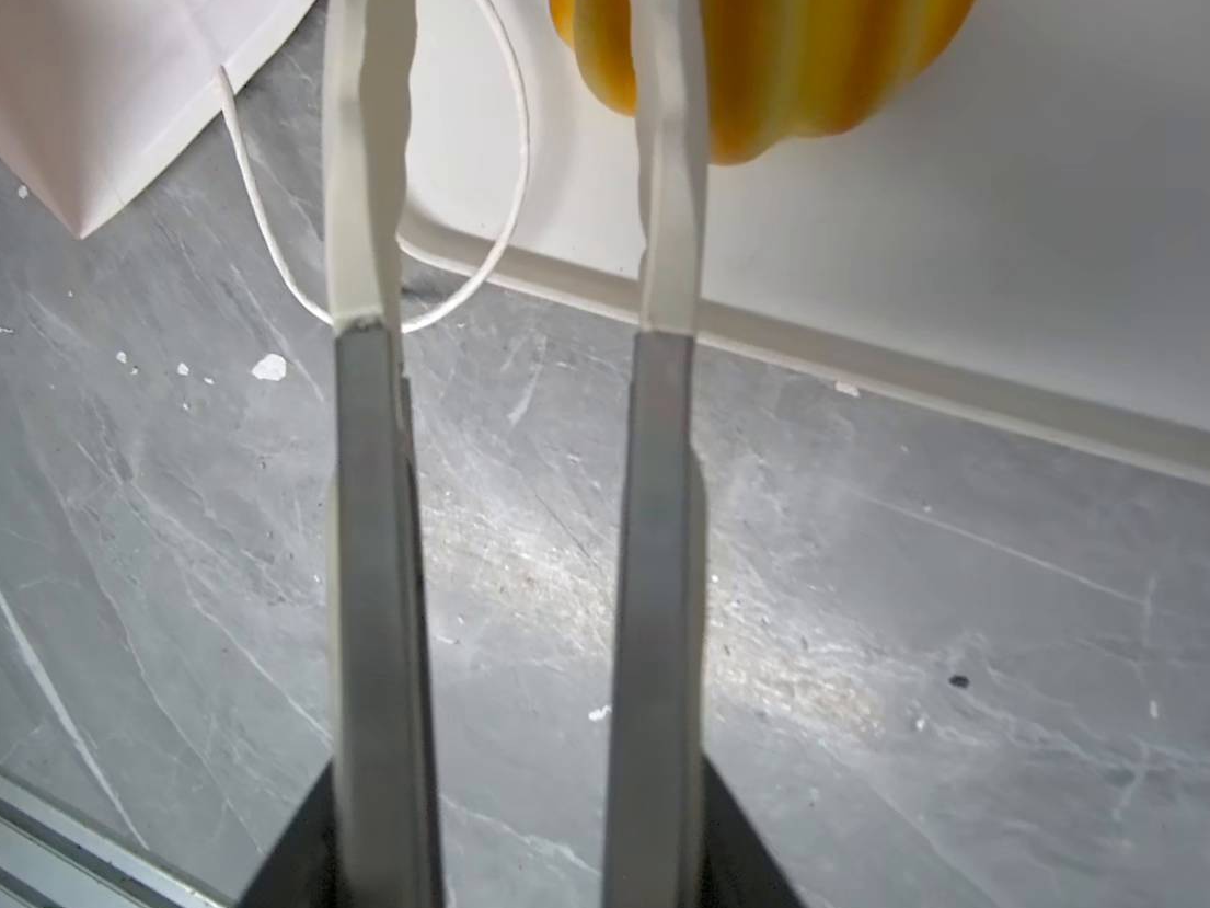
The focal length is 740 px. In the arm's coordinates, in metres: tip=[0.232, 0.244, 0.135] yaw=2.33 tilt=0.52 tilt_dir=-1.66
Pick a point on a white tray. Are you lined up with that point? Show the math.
White tray: pixel (1118, 250)
Spot straight below the gripper: (503, 788)
Gap right in the picture ≈ 0.103 m
Gap up in the picture ≈ 0.069 m
Picture right, in the arm's axes = (cos(yaw), sin(yaw)) = (cos(2.33), sin(2.33)) = (-0.688, 0.725)
Picture up, in the arm's axes = (-sin(yaw), cos(yaw)) = (-0.725, -0.688)
Move = gap right * picture right + gap up * picture up = 0.103 * (-0.688, 0.725) + 0.069 * (-0.725, -0.688) = (-0.121, 0.027) m
Target = tip + move = (0.232, 0.244) + (-0.121, 0.027) = (0.111, 0.271) m
Length of the move = sqrt((-0.121)^2 + 0.027^2) = 0.124 m
Lined up (within 0.02 m)? 0.124 >= 0.02, so no
